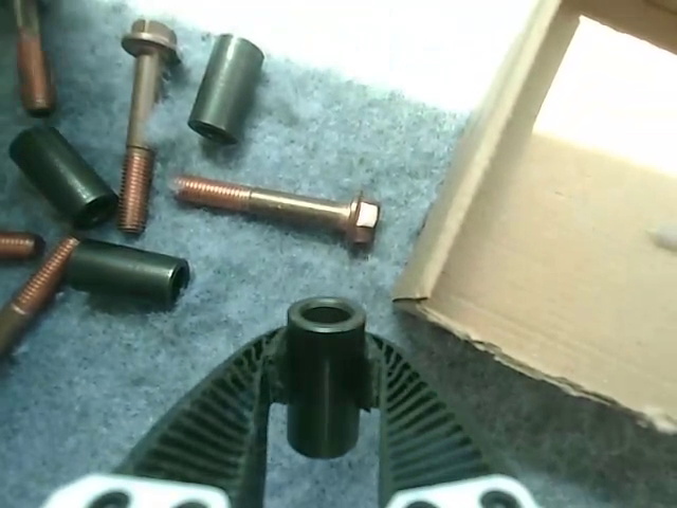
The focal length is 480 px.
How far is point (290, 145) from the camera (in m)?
0.178
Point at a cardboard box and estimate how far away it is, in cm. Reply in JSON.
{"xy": [550, 274], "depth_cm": 17.3}
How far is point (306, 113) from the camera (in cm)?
17.9
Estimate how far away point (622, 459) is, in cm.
16.7
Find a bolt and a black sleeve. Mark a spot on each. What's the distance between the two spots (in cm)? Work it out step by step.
Bolt: pixel (276, 202), depth ≈ 16.7 cm
Black sleeve: pixel (324, 387), depth ≈ 10.6 cm
Difference in the image plane ≈ 5.2 cm
Depth difference = 16.7 - 10.6 = 6.1 cm
Total distance = √(difference in the image plane² + depth difference²) = √(5.2² + 6.1²) = 8.0 cm
